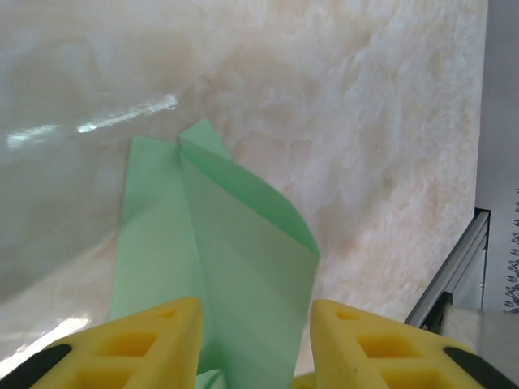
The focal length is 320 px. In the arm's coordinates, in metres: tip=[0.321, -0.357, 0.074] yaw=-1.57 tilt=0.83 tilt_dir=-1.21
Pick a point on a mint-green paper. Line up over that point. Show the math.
Mint-green paper: at (209, 234)
Spot straight below the gripper: (161, 262)
Error right in the image ≈ 0.013 m
Error up in the image ≈ 0.012 m
Image right, in the arm's axes = (cos(yaw), sin(yaw)) = (cos(-1.57), sin(-1.57)) = (0.001, -1.000)
Image up, in the arm's axes = (-sin(yaw), cos(yaw)) = (1.000, 0.001)
Move = error right × image right + error up × image up = 0.013 × (0.001, -1.000) + 0.012 × (1.000, 0.001) = (0.012, -0.013) m
Target = tip + move = (0.321, -0.357) + (0.012, -0.013) = (0.333, -0.370) m
Distance to move = √(0.012² + (-0.013)²) = 0.018 m
Lined up before the move (within 0.02 m)? 0.018 < 0.02, so yes
